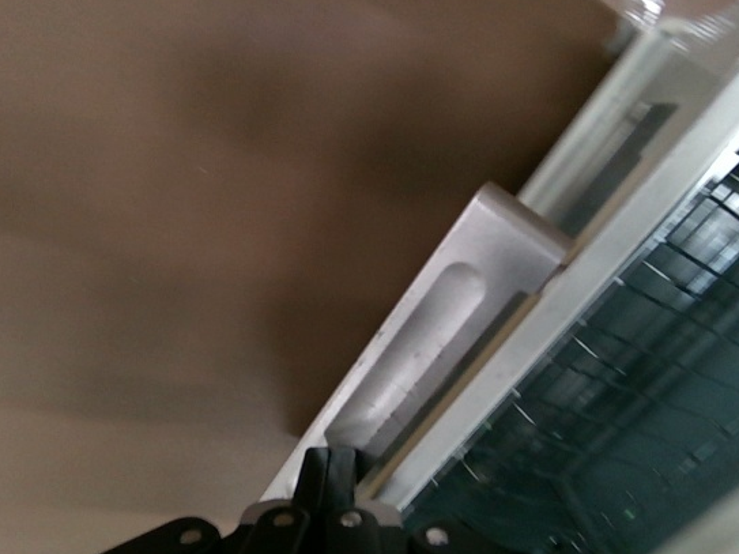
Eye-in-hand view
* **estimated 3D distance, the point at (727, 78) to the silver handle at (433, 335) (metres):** 0.109
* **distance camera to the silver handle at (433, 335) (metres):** 0.161
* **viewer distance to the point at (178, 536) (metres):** 0.099
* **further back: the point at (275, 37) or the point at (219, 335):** point at (219, 335)
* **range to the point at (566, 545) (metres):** 0.307
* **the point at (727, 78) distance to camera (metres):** 0.144
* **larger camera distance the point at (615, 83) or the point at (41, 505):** point at (41, 505)
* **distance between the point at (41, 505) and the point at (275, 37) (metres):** 0.341
